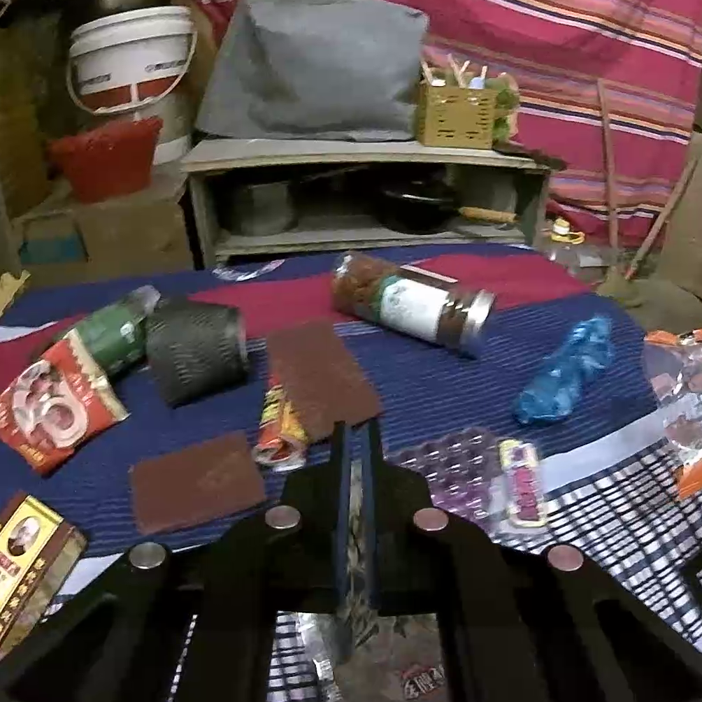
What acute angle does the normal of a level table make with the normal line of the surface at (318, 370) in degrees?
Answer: 7 deg
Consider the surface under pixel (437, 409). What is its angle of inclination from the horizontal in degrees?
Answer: 0 deg
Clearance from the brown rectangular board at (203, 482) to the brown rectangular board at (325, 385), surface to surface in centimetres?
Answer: 3.5 centimetres
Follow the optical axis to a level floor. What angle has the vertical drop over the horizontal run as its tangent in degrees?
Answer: 39 deg
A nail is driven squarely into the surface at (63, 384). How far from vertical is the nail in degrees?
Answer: 52 deg
